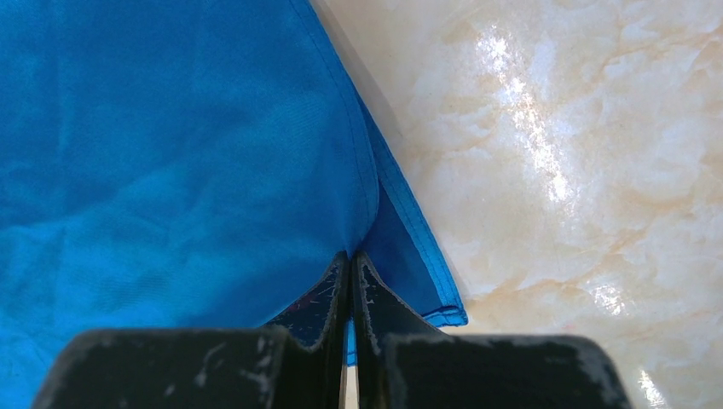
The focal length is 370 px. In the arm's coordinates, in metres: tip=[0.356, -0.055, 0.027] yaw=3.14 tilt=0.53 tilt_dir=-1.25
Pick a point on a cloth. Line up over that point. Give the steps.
Cloth: pixel (170, 154)
Going straight down, the gripper lands at: (357, 245)
Offset right in the picture: about -0.079 m
Offset up in the picture: about 0.037 m
Picture right, in the arm's axes = (cos(yaw), sin(yaw)) = (cos(3.14), sin(3.14)) = (-1.000, 0.002)
Picture up, in the arm's axes = (-sin(yaw), cos(yaw)) = (-0.002, -1.000)
Move = offset right * picture right + offset up * picture up = -0.079 * (-1.000, 0.002) + 0.037 * (-0.002, -1.000) = (0.079, -0.037) m
Target = tip + move = (0.356, -0.055) + (0.079, -0.037) = (0.435, -0.092) m
Distance to move = sqrt(0.079^2 + (-0.037)^2) = 0.087 m
Lined up before the move (within 0.02 m)? 0.087 >= 0.02, so no
